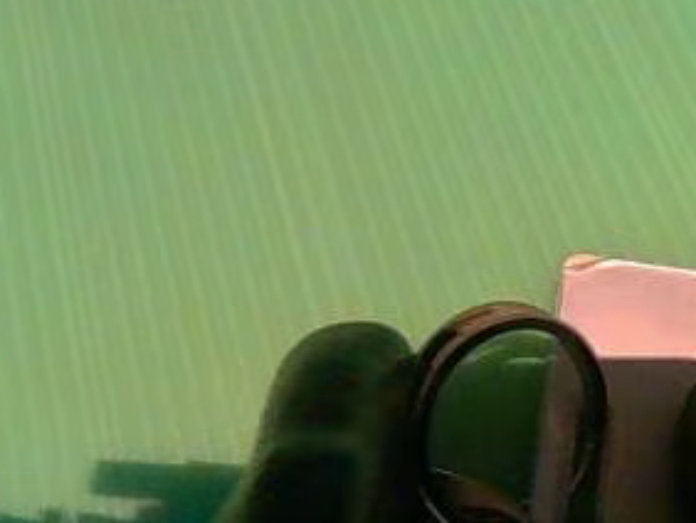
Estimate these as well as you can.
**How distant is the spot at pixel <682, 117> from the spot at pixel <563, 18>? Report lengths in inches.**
roughly 0.8 in

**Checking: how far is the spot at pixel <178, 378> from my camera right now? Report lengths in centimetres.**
Roughly 11.2 cm.

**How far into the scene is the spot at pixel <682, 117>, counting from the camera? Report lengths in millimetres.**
123 mm or so.

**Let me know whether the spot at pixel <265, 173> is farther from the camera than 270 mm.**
no

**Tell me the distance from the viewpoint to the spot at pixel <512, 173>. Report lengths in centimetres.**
The camera is 11.9 cm from the spot at pixel <512, 173>.

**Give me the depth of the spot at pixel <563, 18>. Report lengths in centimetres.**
About 13.1 cm from the camera.

